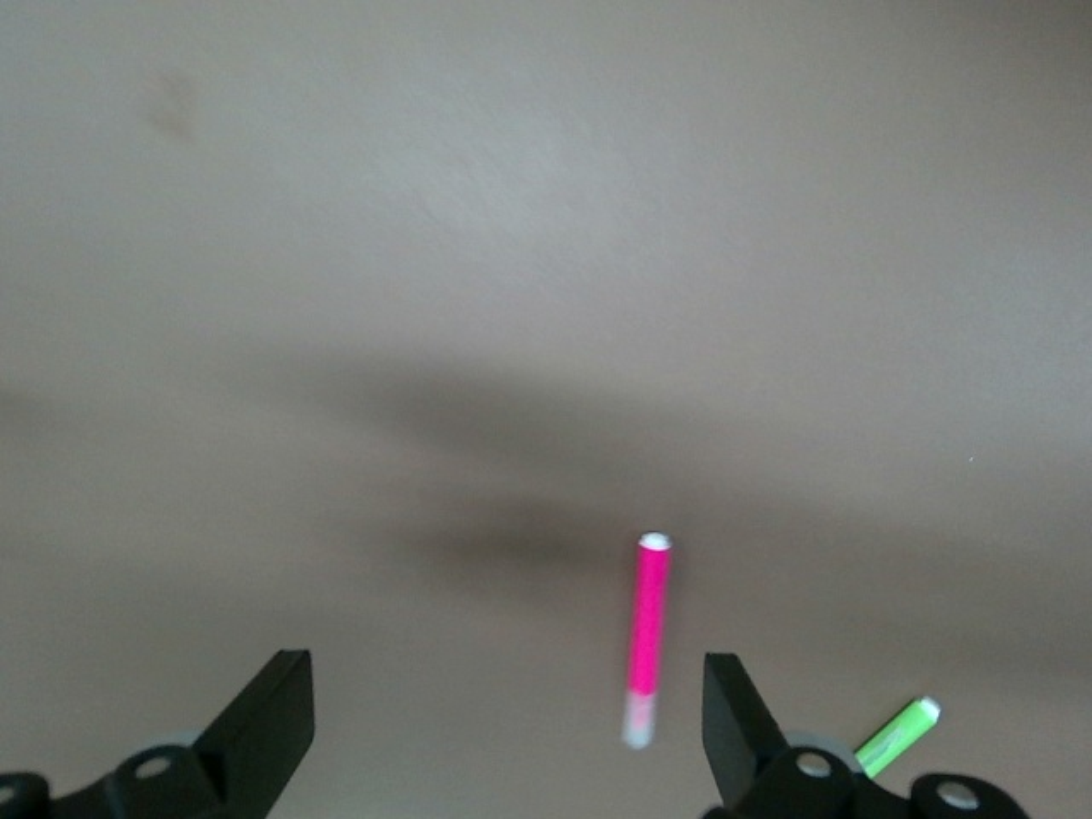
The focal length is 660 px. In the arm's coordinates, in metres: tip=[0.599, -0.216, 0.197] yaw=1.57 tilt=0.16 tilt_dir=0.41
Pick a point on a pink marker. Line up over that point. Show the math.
Pink marker: pixel (654, 546)
Where the gripper would land: (508, 447)
Error right in the picture: about 0.079 m
Error up in the picture: about -0.058 m
Picture right, in the arm's axes = (cos(yaw), sin(yaw)) = (cos(1.57), sin(1.57)) = (0.001, 1.000)
Picture up, in the arm's axes = (-sin(yaw), cos(yaw)) = (-1.000, 0.001)
Move = error right * picture right + error up * picture up = 0.079 * (0.001, 1.000) + (-0.058) * (-1.000, 0.001) = (0.058, 0.079) m
Target = tip + move = (0.599, -0.216) + (0.058, 0.079) = (0.657, -0.137) m
Distance to move = sqrt(0.058^2 + 0.079^2) = 0.098 m
Lined up to begin with (within 0.02 m)? 0.098 >= 0.02, so no
